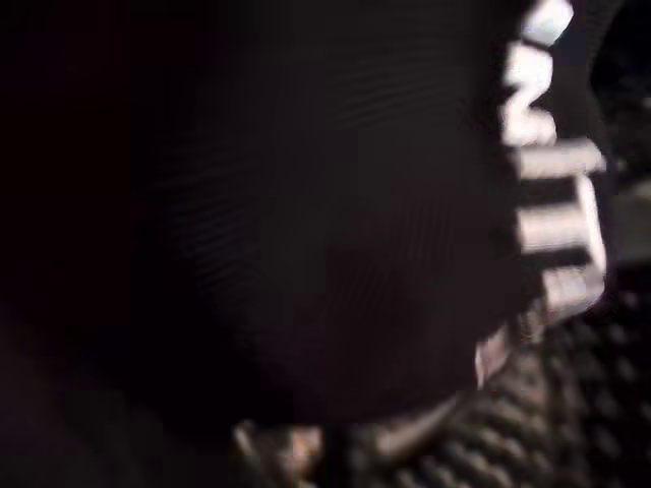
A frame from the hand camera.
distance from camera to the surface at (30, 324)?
3.2 inches.
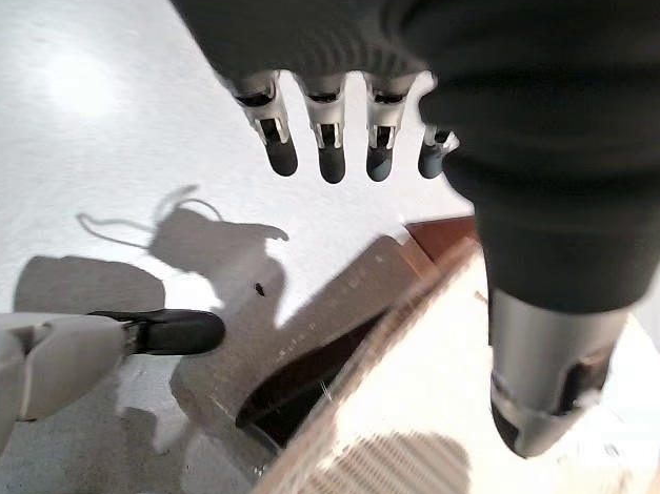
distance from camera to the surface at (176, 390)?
20.0 inches.
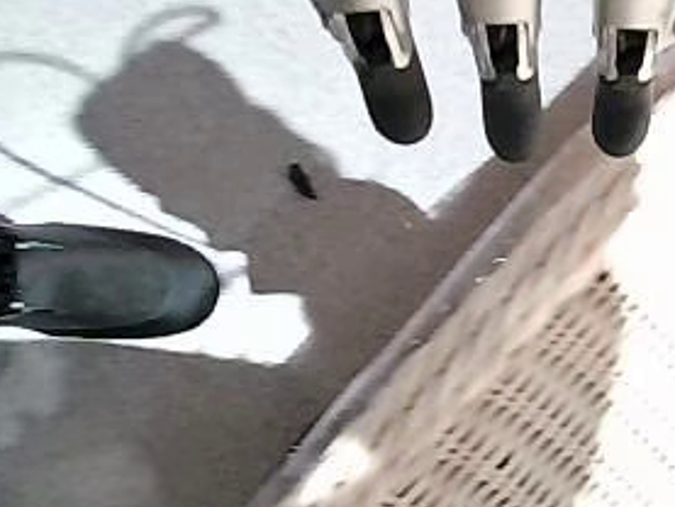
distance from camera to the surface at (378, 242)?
21.8 inches.
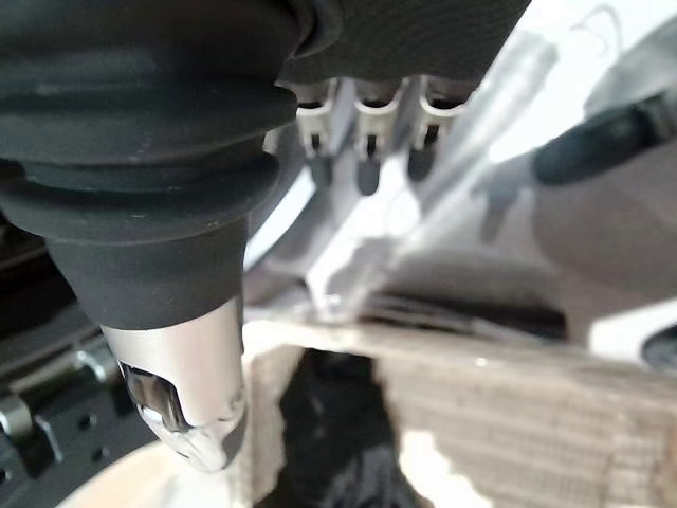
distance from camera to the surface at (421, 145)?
6.6 inches.
